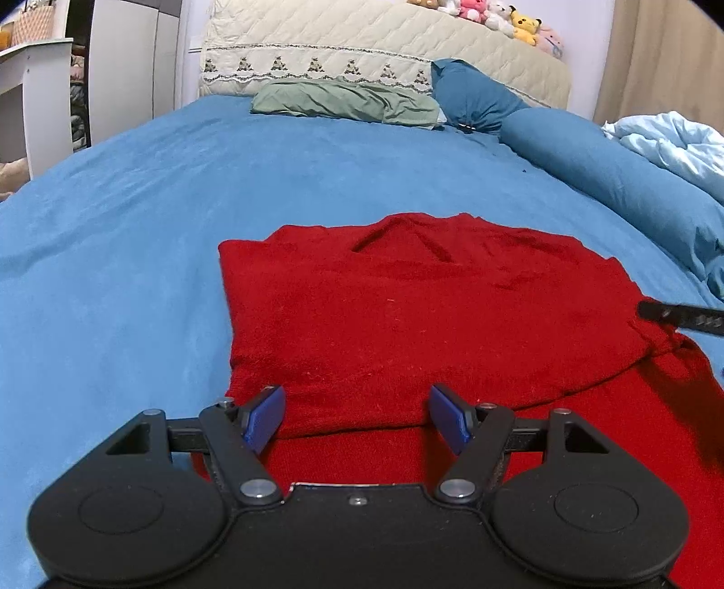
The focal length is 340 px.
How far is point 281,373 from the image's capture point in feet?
0.533

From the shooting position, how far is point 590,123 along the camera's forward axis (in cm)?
73.0

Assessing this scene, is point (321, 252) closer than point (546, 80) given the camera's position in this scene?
Yes

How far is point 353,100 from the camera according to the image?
0.919m

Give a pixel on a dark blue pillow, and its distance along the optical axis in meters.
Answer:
(470, 97), 1.135 meters

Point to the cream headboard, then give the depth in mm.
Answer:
[362,41], 1103 mm

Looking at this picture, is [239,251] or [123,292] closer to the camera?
[123,292]

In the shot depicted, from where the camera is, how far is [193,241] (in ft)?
0.820

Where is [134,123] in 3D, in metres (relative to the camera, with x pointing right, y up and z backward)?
(-0.846, 0.734, -0.916)

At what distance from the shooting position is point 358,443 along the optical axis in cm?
14.5

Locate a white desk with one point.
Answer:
[27, 91]

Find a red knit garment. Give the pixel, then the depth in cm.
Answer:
(407, 317), 20.7 cm

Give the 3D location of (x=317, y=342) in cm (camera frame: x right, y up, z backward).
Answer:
(-2.1, -1.4, -18.1)

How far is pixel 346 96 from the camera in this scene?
915 mm

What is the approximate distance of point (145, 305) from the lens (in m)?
0.185

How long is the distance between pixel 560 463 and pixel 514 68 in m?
1.807

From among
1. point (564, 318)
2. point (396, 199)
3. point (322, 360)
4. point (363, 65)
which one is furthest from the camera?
point (363, 65)

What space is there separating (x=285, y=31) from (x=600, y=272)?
150.8 centimetres

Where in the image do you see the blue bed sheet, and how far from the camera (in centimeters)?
[135,226], 25.9 centimeters

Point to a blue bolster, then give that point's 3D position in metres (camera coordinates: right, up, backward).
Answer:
(624, 181), at (0.607, 0.310, -0.543)

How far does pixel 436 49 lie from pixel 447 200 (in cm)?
129.2

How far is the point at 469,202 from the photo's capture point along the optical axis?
1.408ft

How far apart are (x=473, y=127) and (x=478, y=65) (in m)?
0.405
